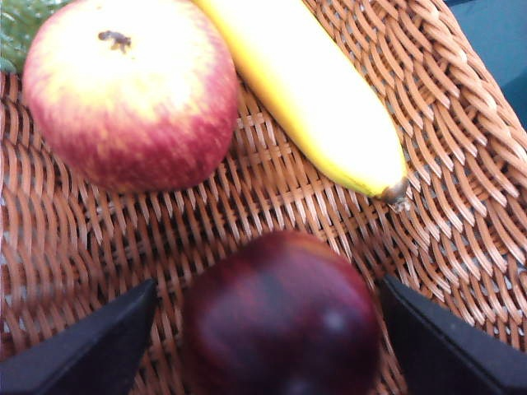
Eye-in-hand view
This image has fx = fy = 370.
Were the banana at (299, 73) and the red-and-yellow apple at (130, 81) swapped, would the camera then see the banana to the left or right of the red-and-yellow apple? Left.
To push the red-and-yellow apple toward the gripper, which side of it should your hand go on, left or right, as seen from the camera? Left.
